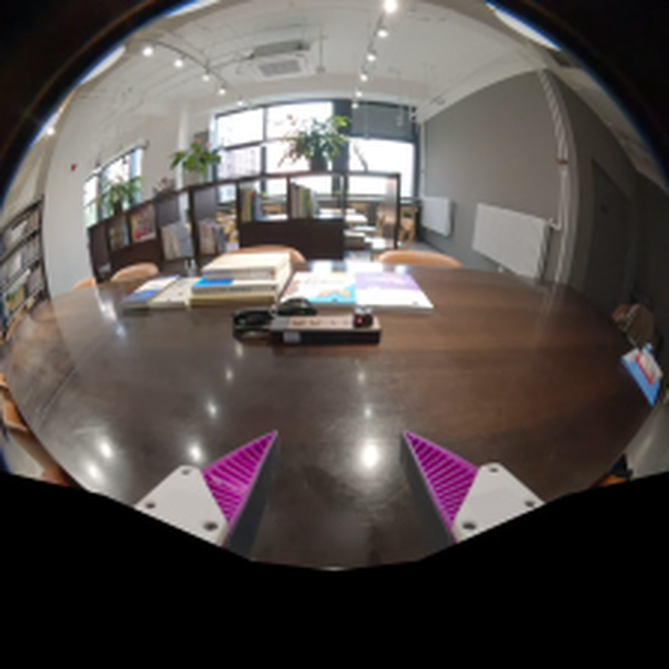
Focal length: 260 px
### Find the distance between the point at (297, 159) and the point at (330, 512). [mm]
2244

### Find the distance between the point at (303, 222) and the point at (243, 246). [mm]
495

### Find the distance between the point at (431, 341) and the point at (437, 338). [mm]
22

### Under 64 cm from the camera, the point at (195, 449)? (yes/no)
yes

